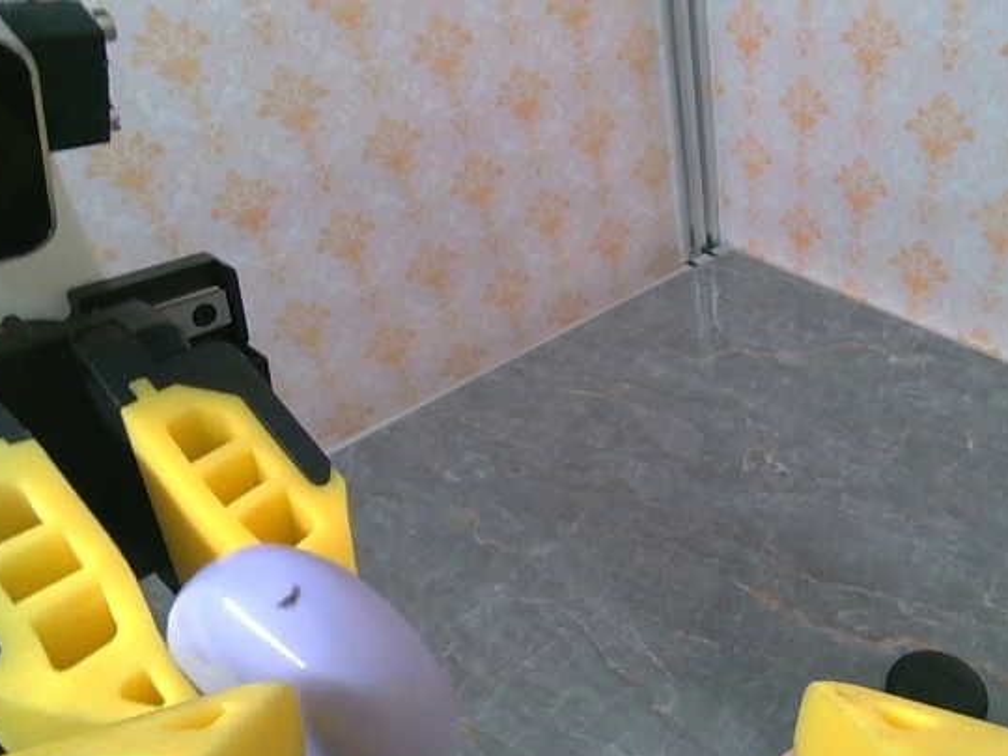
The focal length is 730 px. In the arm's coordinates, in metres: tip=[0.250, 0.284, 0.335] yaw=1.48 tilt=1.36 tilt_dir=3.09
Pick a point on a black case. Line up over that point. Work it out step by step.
Black case: at (936, 684)
Going straight down, the gripper lands: below the picture
Gap right in the picture: about 0.152 m
Gap up in the picture: about 0.171 m
Picture right, in the arm's axes = (cos(yaw), sin(yaw)) = (cos(1.48), sin(1.48)) = (0.091, 0.996)
Picture up, in the arm's axes = (-sin(yaw), cos(yaw)) = (-0.996, 0.091)
Move = gap right * picture right + gap up * picture up = 0.152 * (0.091, 0.996) + 0.171 * (-0.996, 0.091) = (-0.156, 0.167) m
Target = tip + move = (0.250, 0.284) + (-0.156, 0.167) = (0.094, 0.451) m
Distance to move = sqrt((-0.156)^2 + 0.167^2) = 0.229 m
Already lined up (within 0.02 m)? 0.229 >= 0.02, so no
